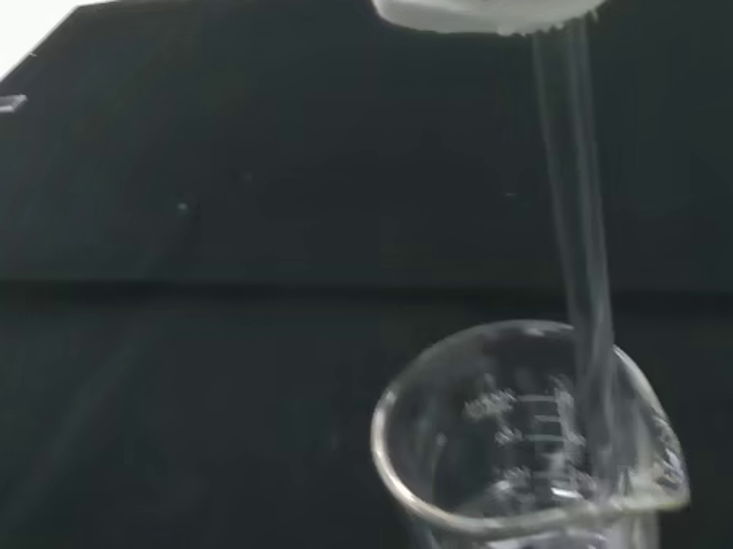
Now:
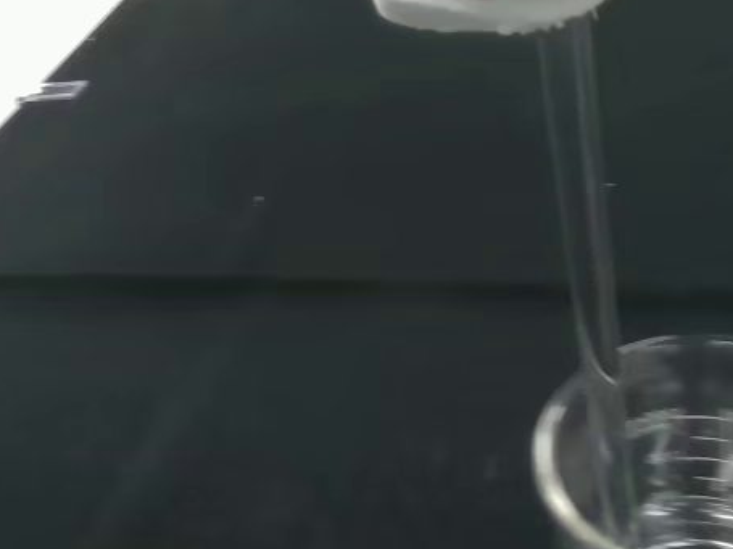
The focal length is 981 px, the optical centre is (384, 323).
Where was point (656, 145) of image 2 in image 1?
[554, 153]
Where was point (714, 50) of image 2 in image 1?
[614, 63]
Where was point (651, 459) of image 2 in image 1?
[500, 439]
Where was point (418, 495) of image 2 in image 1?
[312, 481]
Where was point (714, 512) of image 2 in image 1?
[558, 486]
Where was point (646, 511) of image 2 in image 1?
[498, 487]
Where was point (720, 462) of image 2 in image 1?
[562, 440]
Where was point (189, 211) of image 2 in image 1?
[117, 219]
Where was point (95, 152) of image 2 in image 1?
[31, 163]
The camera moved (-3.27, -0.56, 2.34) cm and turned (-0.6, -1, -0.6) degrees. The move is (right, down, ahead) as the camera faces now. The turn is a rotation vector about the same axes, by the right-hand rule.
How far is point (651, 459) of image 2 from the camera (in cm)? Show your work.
Same point in image 1: (500, 439)
Lens distortion: small
Corrected for the turn = (500, 439) rotated by (0.6, 1, 0.6) degrees = (516, 430)
Shift in x = 516 - 651 = -135 px
Pixels from centre = 516 - 384 = 132 px
Depth = (focal length * move right - pixels from centre * move ahead) / shift = (981 * (-3.27) - 132 * 2.34) / (-135) = (-3207.87 - 308.88) / (-135) = -3516.75 / (-135) = 26.1 cm
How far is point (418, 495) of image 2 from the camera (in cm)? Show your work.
Same point in image 1: (312, 481)
Lens distortion: small
Corrected for the turn = (312, 481) rotated by (0.6, 1, 0.6) degrees = (328, 470)
Shift in x = 328 - 418 = -90 px
Pixels from centre = 328 - 384 = -56 px
Depth = (focal length * move right - pixels from centre * move ahead) / shift = (981 * (-3.27) - (-56) * 2.34) / (-90) = (-3207.87 - (-131.04)) / (-90) = -3076.83 / (-90) = 34.2 cm
